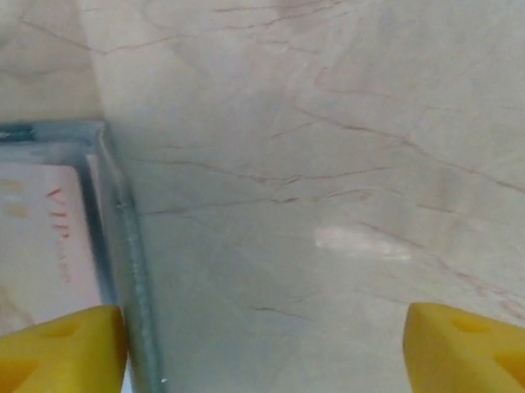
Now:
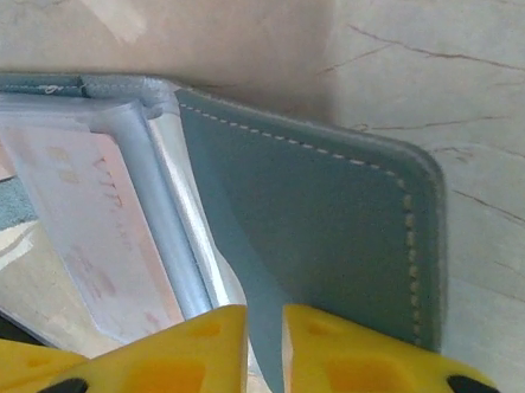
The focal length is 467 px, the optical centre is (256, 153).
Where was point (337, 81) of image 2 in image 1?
[281, 144]
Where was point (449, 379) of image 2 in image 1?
on the gripper
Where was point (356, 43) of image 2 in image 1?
[297, 118]
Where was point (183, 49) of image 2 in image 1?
[158, 117]
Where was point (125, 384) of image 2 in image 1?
on the gripper
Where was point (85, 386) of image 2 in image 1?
on the gripper
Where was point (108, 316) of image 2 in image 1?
hidden
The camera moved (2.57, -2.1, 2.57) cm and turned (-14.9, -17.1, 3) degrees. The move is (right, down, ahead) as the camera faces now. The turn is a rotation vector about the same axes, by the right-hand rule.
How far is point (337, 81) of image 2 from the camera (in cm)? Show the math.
In image 1: (281, 144)
Lens distortion: small
Corrected for the turn = (281, 144) rotated by (14.9, 17.1, -3) degrees = (429, 8)
Parallax in x = 429 - 337 = 92 px
Pixels from centre = 429 - 256 = 173 px
Depth = (focal length * move right - pixels from centre * move ahead) / parallax = (467 * 2.57 - 173 * 2.57) / 92 = (1200.19 - 444.61) / 92 = 755.58 / 92 = 8.2 cm
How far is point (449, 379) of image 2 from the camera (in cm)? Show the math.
In image 1: it moves with the camera, so can't triangulate
Depth by eye ~ 6.2 cm
